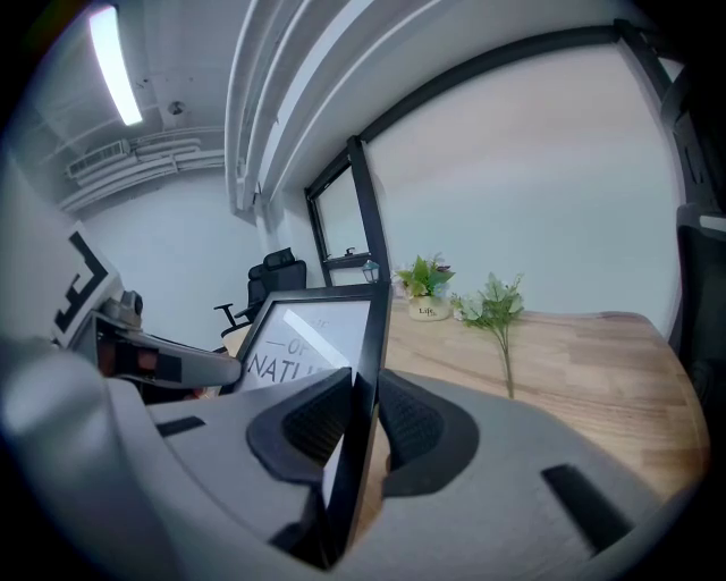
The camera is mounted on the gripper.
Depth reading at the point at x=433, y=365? The point at x=433, y=365 sits about 30.3 cm away.
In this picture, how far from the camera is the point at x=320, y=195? It's 162.4 cm away.
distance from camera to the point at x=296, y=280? That's 153.9 cm.
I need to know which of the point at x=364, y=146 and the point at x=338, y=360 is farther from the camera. The point at x=364, y=146, it's more distant.
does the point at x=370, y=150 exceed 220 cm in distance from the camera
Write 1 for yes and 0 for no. 0
